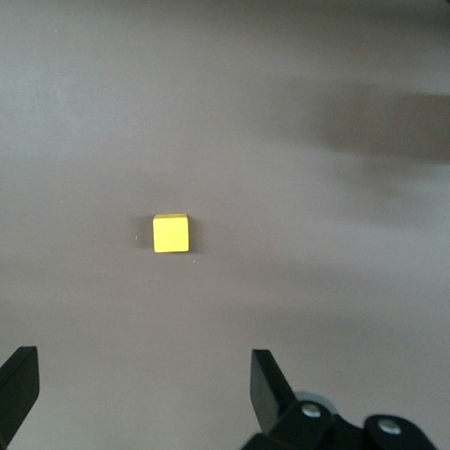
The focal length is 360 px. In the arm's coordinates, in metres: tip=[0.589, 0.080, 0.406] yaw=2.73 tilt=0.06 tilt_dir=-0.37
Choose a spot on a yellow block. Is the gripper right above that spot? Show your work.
Yellow block: pixel (171, 227)
Where the gripper would land: (177, 238)
Offset right in the image ≈ -0.009 m
Offset up in the image ≈ 0.016 m
Image right, in the arm's axes = (cos(yaw), sin(yaw)) = (cos(2.73), sin(2.73)) = (-0.916, 0.400)
Image up, in the arm's axes = (-sin(yaw), cos(yaw)) = (-0.400, -0.916)
Move = offset right * image right + offset up * image up = -0.009 * (-0.916, 0.400) + 0.016 * (-0.400, -0.916) = (0.002, -0.018) m
New position = tip + move = (0.589, 0.080) + (0.002, -0.018) = (0.591, 0.062) m
Distance to move = sqrt(0.002^2 + (-0.018)^2) = 0.018 m
Lined up (within 0.02 m)? 0.018 < 0.02, so yes
